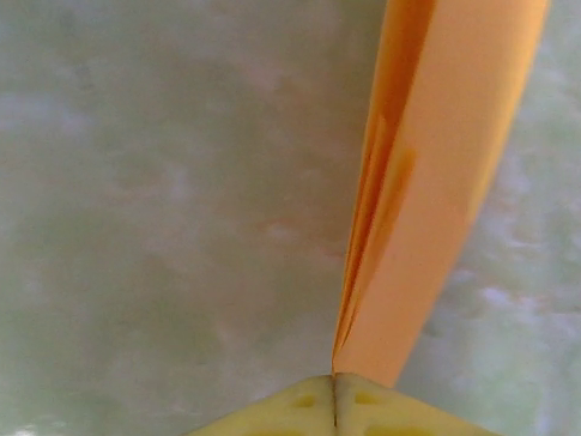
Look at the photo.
farther from camera: the spot at pixel [122, 297] or the folded orange paper at [454, 144]? Answer in a sentence.
Depth comparison of the spot at pixel [122, 297] and the folded orange paper at [454, 144]: the farther is the folded orange paper at [454, 144].
farther from camera: the spot at pixel [149, 399] or the spot at pixel [398, 147]? Answer in a sentence.
Depth comparison of the spot at pixel [149, 399] and the spot at pixel [398, 147]: the farther is the spot at pixel [398, 147].
farther from camera: the spot at pixel [422, 318] or the spot at pixel [152, 259]? Answer in a sentence.
Depth comparison of the spot at pixel [422, 318] and the spot at pixel [152, 259]: the farther is the spot at pixel [422, 318].
farther from camera: the spot at pixel [1, 153] or the spot at pixel [254, 153]? Answer in a sentence.
Depth comparison of the spot at pixel [1, 153] and the spot at pixel [254, 153]: the farther is the spot at pixel [254, 153].
Measure the folded orange paper at [454, 144] to the spot at pixel [122, 297], straight line. Use mm. Answer in a sentence.
Measured in 3D, the distance from the folded orange paper at [454, 144] to the spot at pixel [122, 297] is 118 mm.
